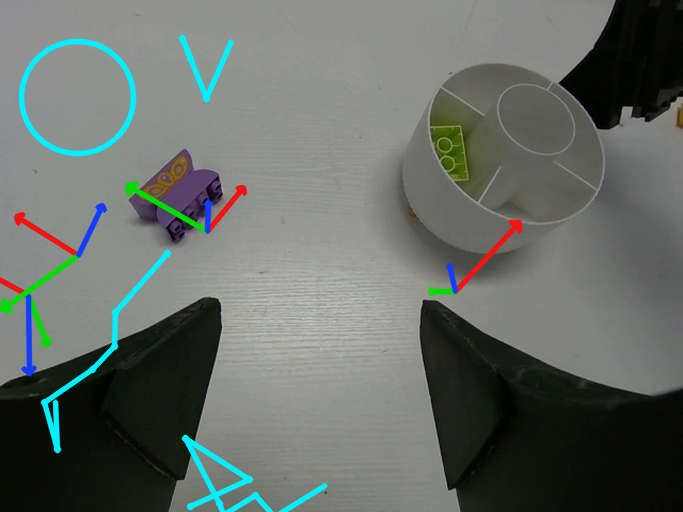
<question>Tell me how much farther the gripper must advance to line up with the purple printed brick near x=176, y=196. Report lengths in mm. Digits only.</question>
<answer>170</answer>
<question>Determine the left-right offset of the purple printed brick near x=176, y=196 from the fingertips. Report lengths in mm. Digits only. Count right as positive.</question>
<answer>-122</answer>
